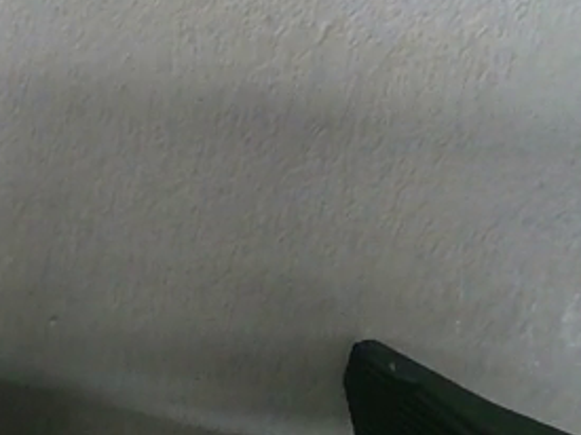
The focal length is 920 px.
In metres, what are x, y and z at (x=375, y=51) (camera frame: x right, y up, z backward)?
(0.013, 0.026, -0.144)

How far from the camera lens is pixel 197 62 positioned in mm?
142

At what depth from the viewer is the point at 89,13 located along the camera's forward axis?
13.9cm

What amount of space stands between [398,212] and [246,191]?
0.024 metres

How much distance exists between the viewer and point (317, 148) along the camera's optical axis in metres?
0.148

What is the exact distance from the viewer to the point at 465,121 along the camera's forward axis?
0.148 metres

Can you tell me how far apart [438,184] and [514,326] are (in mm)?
27

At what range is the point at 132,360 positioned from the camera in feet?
0.519

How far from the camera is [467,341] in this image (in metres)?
0.160

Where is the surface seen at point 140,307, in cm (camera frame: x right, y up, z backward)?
(-2.6, -1.5, -15.5)

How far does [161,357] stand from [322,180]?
41mm

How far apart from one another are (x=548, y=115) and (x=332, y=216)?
0.119 ft

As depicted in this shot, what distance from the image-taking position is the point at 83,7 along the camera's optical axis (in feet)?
0.453

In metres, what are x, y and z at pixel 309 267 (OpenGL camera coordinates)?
(0.003, -0.008, -0.155)

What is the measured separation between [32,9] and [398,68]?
0.189 feet

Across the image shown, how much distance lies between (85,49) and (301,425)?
0.243 feet

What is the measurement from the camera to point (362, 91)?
146 mm

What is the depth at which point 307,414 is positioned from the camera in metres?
0.163
